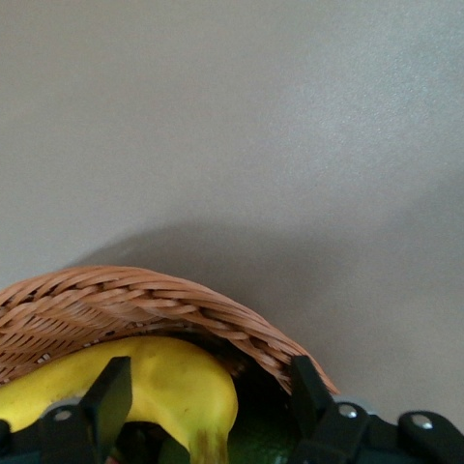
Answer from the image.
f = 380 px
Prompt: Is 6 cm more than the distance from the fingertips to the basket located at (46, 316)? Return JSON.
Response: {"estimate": false}

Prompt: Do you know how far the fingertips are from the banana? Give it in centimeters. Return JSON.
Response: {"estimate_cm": 1.5}

